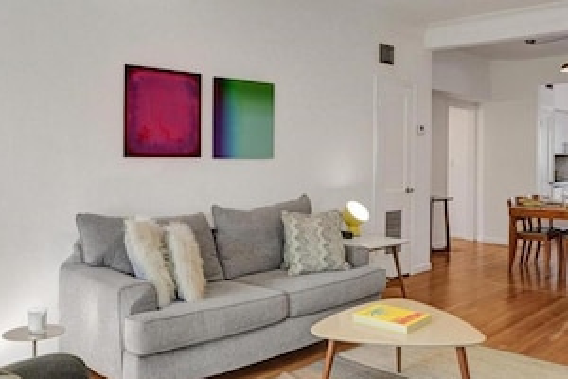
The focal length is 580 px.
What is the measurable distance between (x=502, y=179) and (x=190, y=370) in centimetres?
691

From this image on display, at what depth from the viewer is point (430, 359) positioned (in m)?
3.75

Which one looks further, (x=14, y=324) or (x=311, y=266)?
(x=311, y=266)

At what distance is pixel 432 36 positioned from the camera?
6335 mm

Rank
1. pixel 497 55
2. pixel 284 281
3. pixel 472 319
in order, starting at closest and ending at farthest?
pixel 284 281 < pixel 472 319 < pixel 497 55

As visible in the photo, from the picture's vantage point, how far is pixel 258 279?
402 cm

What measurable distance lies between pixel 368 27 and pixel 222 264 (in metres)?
2.94

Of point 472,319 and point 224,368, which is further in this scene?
point 472,319

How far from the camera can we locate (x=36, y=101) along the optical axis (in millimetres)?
3550

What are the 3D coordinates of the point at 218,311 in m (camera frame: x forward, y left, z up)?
(3.31, 0.36, -0.68)

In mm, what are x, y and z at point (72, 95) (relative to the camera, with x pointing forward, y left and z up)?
(3702, 1330, 598)

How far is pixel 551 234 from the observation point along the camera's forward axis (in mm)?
6670

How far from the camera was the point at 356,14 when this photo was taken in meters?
5.52

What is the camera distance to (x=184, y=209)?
431cm

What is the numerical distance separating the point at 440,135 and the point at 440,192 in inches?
32.6

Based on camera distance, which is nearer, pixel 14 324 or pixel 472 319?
pixel 14 324

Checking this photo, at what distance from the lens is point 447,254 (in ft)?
25.2

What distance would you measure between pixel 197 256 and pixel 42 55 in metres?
1.54

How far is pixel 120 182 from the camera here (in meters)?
3.95

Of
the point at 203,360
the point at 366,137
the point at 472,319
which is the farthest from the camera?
the point at 366,137

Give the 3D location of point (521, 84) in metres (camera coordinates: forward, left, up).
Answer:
(8.45, -3.57, 1.58)

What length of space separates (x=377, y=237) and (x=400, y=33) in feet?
7.50

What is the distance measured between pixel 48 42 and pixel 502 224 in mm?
7293
